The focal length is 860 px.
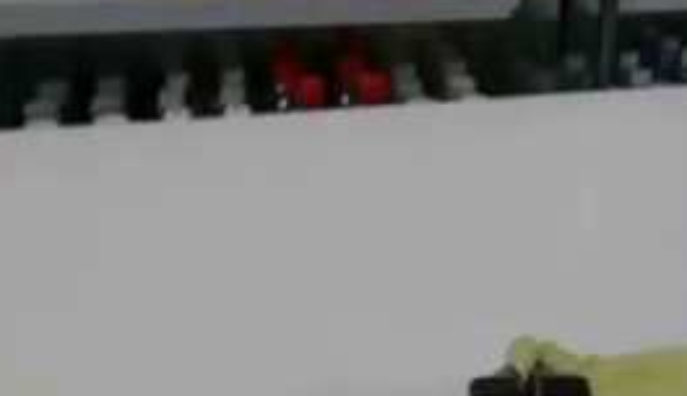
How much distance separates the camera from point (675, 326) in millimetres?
313

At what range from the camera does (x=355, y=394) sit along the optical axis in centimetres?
28.7

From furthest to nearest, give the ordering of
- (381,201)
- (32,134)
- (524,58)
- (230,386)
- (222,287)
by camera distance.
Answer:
(524,58) → (32,134) → (381,201) → (222,287) → (230,386)

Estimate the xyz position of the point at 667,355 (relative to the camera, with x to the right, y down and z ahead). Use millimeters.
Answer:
(116, 57, 295)

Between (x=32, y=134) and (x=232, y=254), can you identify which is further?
(x=32, y=134)

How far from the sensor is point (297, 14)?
0.960 metres

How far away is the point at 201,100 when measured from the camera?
3.542 ft

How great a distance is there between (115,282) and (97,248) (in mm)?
29

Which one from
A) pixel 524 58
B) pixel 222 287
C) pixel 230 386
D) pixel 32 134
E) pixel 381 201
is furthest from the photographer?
pixel 524 58

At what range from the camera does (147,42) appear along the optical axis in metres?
1.176

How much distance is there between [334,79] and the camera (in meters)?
1.083

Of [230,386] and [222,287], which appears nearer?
[230,386]

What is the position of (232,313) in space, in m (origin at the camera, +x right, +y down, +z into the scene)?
(-0.039, 0.043, 0.328)

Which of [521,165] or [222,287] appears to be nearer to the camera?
[222,287]

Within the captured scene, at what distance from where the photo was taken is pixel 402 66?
1.166 meters

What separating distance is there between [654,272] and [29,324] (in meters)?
0.241

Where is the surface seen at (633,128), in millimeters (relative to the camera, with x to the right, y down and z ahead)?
(165, -39, 467)

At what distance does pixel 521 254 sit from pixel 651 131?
15.7cm

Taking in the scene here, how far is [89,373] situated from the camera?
11.89 inches

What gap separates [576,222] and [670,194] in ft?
0.197

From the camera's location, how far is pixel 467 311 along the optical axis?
325 mm

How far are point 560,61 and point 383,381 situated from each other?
0.734m

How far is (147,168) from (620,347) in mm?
243
